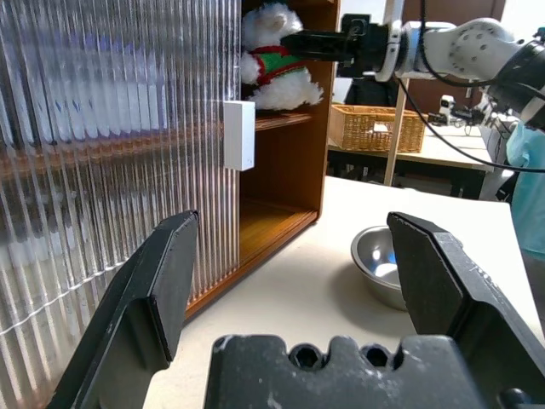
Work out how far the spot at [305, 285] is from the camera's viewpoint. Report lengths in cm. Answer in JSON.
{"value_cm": 35.6}
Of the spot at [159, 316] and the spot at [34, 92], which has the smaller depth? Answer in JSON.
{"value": "spot at [159, 316]"}
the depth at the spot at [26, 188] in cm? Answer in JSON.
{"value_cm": 17.5}
